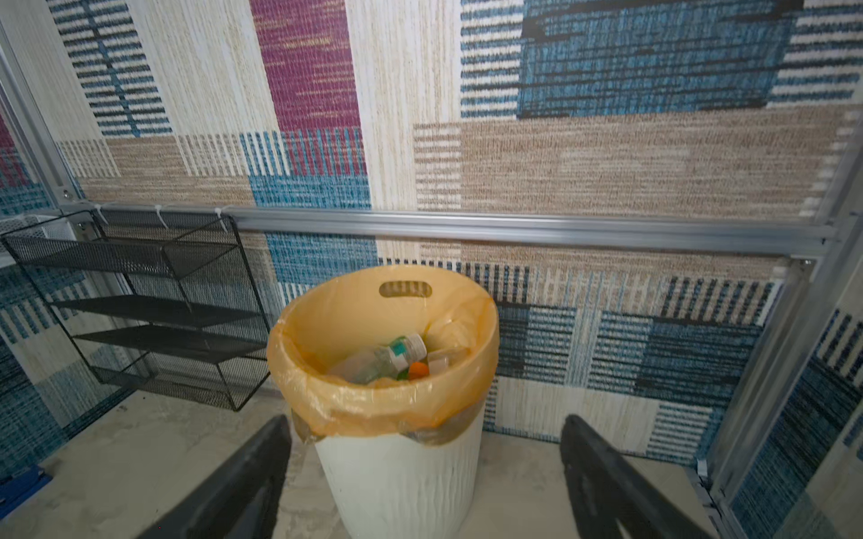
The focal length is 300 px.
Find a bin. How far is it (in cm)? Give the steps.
Location: (393, 433)
Edges: (288, 402), (484, 402)
Size in pixels = 484 - 288 = 196 px
Actual size ~ 18.8 cm
Depth = focal length * actual size / size in pixels = 300 * 18.8 / 196 = 28.8 cm
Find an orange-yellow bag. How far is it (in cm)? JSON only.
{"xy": [375, 304], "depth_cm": 50.8}
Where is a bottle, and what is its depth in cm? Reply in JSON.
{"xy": [379, 362], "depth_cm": 43.3}
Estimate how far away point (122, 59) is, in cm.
46.4
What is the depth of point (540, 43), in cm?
34.1
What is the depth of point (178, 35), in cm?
42.8
